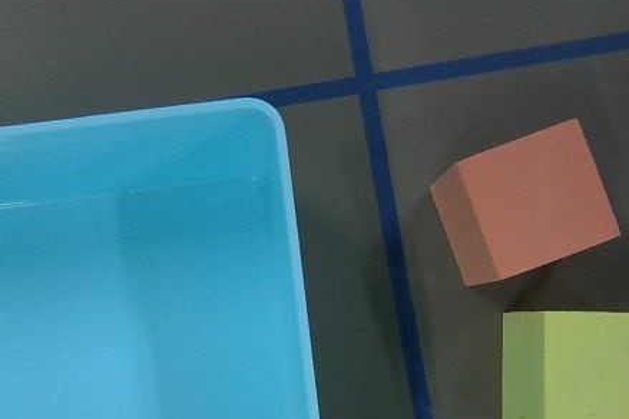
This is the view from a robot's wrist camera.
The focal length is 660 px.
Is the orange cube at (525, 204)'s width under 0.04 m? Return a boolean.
False
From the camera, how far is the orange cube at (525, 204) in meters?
I'd estimate 0.320 m.
